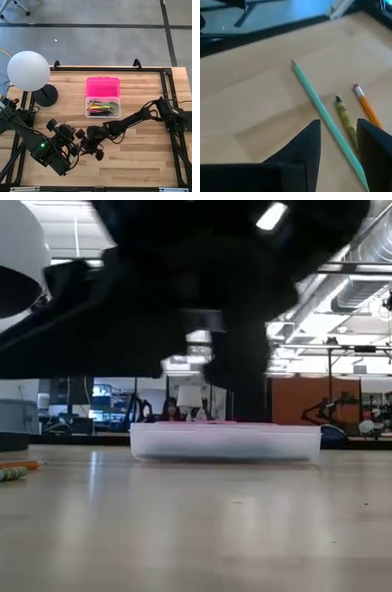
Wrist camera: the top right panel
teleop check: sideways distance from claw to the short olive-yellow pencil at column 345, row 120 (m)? Close to 0.016 m to the right.
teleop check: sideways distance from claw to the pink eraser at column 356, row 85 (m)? Close to 0.036 m to the right.
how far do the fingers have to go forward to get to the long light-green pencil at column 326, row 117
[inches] Still 2.6 in.
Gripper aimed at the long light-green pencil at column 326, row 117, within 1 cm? nope
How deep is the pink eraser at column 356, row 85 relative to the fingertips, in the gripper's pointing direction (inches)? 4.7 in or so.
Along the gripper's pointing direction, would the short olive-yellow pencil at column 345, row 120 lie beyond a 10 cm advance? nope
